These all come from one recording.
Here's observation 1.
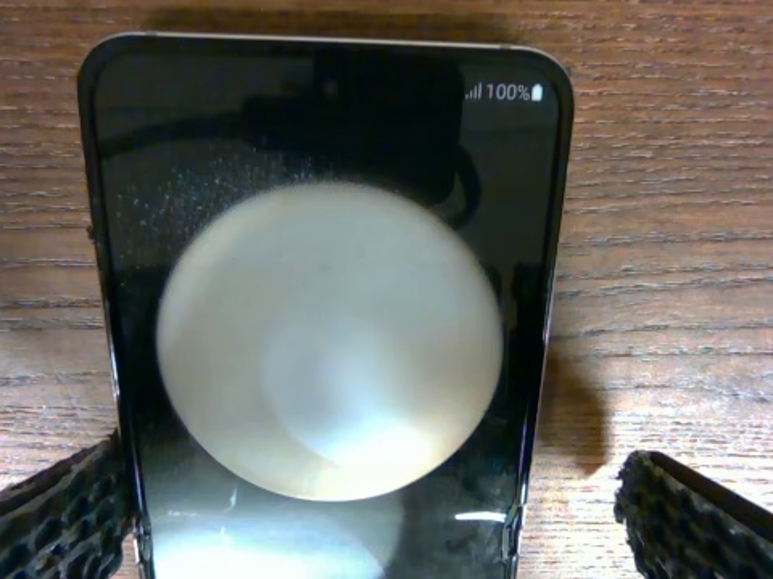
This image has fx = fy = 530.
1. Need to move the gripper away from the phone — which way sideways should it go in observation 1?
right
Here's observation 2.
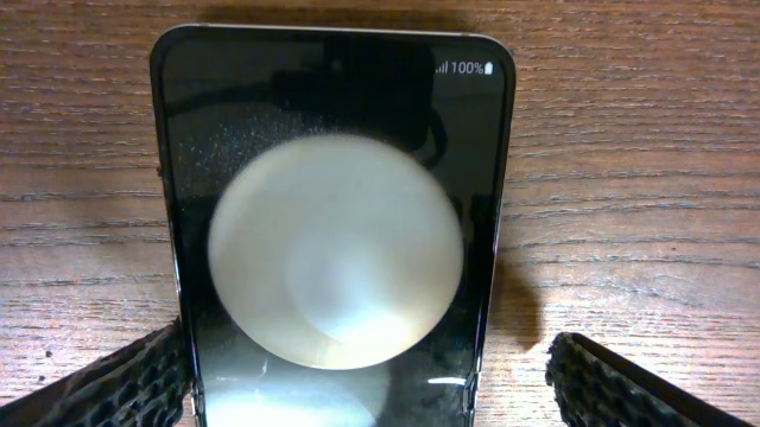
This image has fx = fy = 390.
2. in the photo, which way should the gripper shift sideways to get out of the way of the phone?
right
